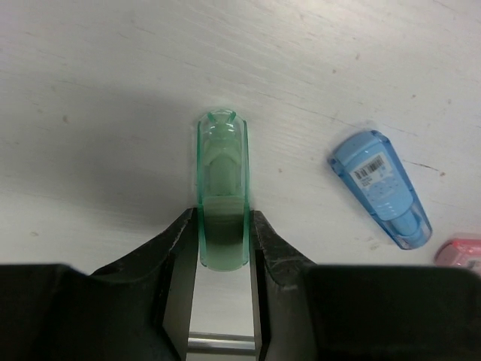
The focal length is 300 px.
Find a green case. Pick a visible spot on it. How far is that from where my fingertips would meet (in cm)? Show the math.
Where the fingertips would meet: pixel (224, 216), depth ≈ 14.9 cm
Green case: pixel (222, 174), depth ≈ 13.0 cm
Ahead = object depth - fingertip depth = 13.0 - 14.9 = -1.9 cm
Right of the fingertips ≈ 0.0 cm
Down from the fingertips ≈ -2.1 cm
Total distance = √(ahead² + right² + down²) = √((-1.9)² + 0.0² + (-2.1)²) = 2.8 cm
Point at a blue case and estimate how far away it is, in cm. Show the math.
Position in the image: (382, 189)
Opposite edges: (365, 207), (406, 173)
Size in pixels = √((406 - 365)² + (207 - 173)²) = 53 px
True size ≈ 2.5 cm
Depth = focal length × true size / size in pixels = 300 × 2.5 / 53 = 14.2 cm
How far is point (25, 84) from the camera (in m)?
0.111
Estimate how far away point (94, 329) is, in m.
0.045
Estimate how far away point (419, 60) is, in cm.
12.3
